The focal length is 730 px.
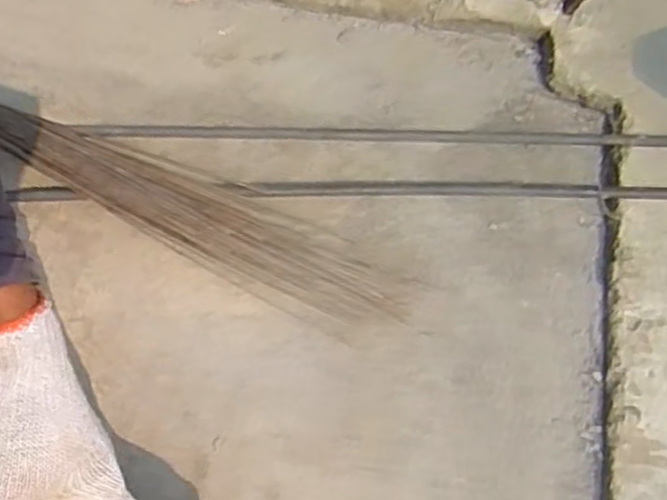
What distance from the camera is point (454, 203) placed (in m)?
0.598

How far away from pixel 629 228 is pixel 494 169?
105 millimetres

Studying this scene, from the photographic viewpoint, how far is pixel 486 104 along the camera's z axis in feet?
2.109

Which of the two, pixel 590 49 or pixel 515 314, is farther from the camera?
pixel 590 49

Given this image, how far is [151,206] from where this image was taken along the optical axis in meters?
0.511

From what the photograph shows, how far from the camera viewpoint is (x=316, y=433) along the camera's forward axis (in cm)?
51.2

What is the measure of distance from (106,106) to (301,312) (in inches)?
9.21

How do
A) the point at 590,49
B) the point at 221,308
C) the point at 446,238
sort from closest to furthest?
the point at 221,308 < the point at 446,238 < the point at 590,49

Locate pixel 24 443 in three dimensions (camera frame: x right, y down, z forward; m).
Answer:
(-0.150, 0.094, 0.326)

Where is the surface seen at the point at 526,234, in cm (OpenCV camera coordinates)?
(14.2, -0.9, 60.8)

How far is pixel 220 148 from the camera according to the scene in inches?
23.02

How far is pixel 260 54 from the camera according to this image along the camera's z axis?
0.626m

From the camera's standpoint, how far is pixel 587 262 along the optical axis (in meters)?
0.603

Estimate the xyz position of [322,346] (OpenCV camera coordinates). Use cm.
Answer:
(-1.0, 7.1, 53.9)

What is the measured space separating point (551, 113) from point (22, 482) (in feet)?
1.664

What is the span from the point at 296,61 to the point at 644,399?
36.6 centimetres

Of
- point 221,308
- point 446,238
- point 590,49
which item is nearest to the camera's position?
point 221,308

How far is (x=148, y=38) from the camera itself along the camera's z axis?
0.618m

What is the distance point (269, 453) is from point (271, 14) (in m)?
0.371

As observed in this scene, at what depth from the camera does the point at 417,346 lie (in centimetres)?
55.1

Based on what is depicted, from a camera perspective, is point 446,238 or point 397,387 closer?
point 397,387

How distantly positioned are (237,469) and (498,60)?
40.1cm

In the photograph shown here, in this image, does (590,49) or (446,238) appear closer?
(446,238)
